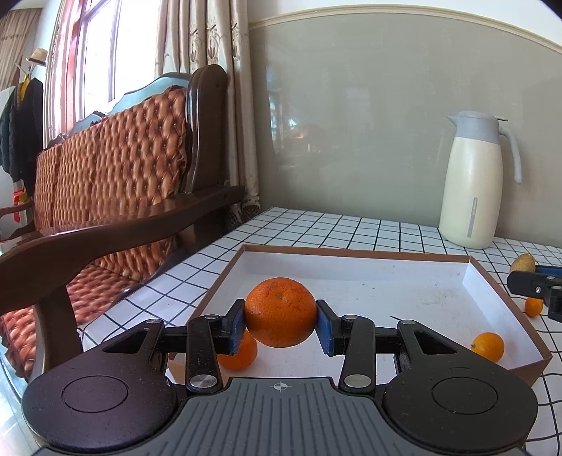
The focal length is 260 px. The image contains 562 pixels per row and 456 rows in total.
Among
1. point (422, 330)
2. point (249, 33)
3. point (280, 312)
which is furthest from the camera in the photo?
point (249, 33)

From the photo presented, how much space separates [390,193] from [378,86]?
0.271 metres

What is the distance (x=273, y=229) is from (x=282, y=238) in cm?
5.4

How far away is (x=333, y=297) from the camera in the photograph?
0.313m

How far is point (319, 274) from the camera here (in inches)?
13.73

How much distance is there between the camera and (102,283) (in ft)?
2.093

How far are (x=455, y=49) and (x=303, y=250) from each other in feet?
2.014

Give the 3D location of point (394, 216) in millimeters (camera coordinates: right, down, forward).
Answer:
(286, -66, 617)

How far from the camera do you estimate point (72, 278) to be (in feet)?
0.918

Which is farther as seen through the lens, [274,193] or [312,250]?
[274,193]

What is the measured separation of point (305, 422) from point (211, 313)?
224 mm

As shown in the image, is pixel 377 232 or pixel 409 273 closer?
pixel 409 273

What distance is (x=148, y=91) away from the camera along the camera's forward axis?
2.112 ft

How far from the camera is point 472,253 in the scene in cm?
41.2

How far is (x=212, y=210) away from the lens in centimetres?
61.3

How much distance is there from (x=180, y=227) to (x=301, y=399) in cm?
48.0

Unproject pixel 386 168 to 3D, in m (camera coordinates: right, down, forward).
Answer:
(0.256, -0.181, 0.587)

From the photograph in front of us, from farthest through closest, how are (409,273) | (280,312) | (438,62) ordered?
(438,62), (409,273), (280,312)

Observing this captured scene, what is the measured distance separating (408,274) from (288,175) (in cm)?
46.4

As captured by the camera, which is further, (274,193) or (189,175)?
(274,193)

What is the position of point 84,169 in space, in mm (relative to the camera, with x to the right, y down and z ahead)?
(-775, -286, 793)

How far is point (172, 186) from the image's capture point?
22.76 inches

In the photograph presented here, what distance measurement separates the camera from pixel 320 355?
23.0cm
